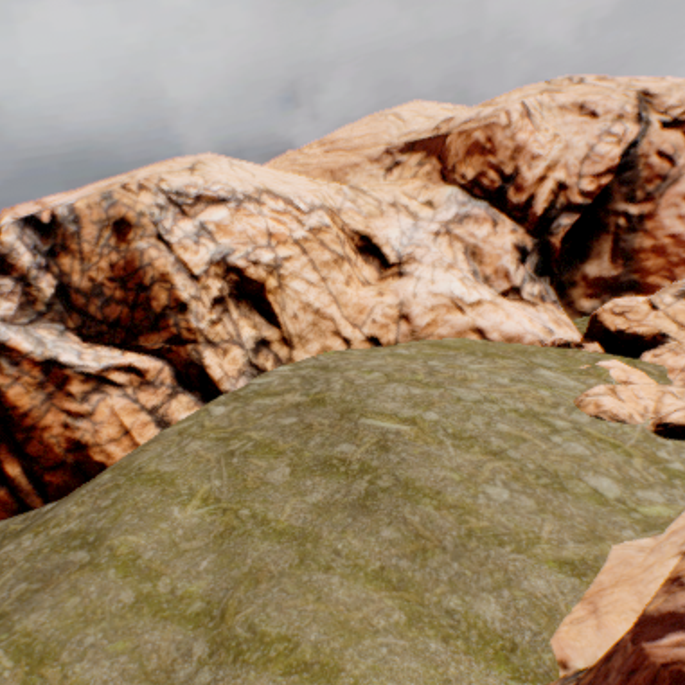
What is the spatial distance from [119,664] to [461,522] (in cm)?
870

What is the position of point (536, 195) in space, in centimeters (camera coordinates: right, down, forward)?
(1203, -898, 3734)

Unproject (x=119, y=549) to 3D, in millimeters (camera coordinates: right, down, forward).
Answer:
(-6402, 5944, 15788)

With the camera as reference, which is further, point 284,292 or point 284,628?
point 284,292

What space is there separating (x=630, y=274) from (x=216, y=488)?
31.9m

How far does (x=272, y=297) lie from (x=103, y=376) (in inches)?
342

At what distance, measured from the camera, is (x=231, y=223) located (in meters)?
28.7

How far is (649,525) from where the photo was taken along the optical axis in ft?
47.1

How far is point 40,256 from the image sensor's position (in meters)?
27.8

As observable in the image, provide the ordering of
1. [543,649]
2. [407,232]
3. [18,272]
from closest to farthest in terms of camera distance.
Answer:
[543,649]
[18,272]
[407,232]

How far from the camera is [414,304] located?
32.8 m

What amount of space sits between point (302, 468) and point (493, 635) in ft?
27.4

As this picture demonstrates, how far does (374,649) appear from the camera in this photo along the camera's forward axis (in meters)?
10.9

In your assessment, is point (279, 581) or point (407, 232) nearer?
point (279, 581)

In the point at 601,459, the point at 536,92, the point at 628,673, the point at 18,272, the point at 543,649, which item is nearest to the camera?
the point at 628,673

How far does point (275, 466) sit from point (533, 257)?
25120mm

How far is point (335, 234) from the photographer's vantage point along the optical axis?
104ft

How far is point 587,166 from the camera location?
38009 mm

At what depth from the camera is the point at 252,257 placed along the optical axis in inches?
1113

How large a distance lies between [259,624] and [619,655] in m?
8.71

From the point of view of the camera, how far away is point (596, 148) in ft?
125

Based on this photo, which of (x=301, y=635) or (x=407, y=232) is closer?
(x=301, y=635)

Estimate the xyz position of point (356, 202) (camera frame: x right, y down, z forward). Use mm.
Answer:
(821, -8315, 36016)
